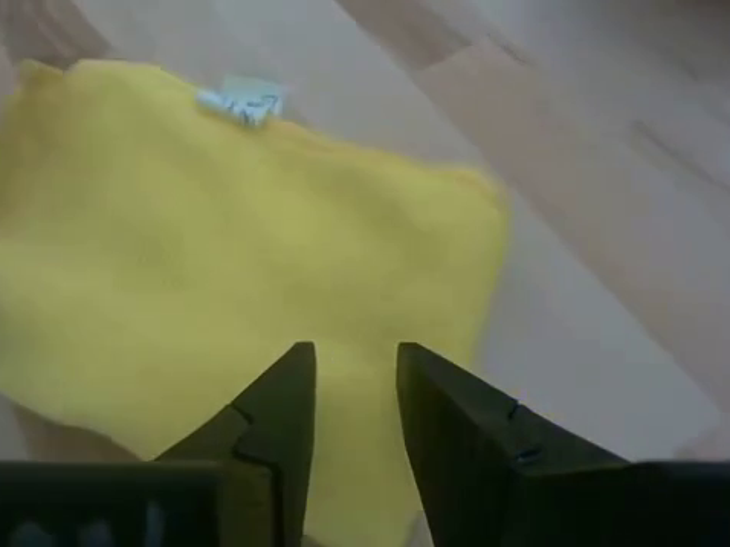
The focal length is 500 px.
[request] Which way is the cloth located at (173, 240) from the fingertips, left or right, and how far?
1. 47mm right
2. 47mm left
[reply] 2.
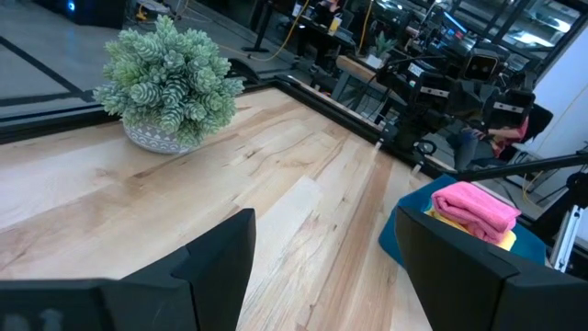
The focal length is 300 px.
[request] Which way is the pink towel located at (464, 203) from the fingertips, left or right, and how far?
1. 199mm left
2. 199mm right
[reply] 2.
